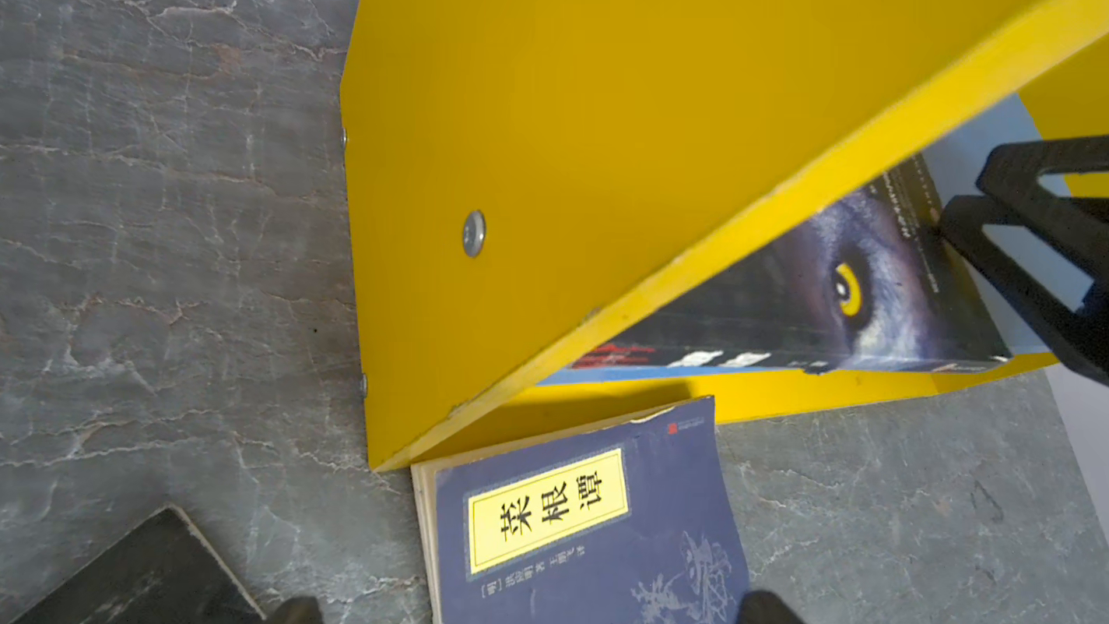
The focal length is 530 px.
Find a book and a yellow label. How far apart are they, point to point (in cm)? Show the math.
Book: at (580, 535), depth ~ 25.0 cm
Yellow label: at (523, 516), depth ~ 23.1 cm
Difference in the image plane ~ 3.1 cm
Depth difference = 25.0 - 23.1 = 1.9 cm
Distance = sqrt(difference in the image plane**2 + depth difference**2) = sqrt(3.1**2 + 1.9**2) = 3.6 cm
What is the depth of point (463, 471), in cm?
21.2
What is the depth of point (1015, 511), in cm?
48.8
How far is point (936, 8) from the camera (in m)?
0.048
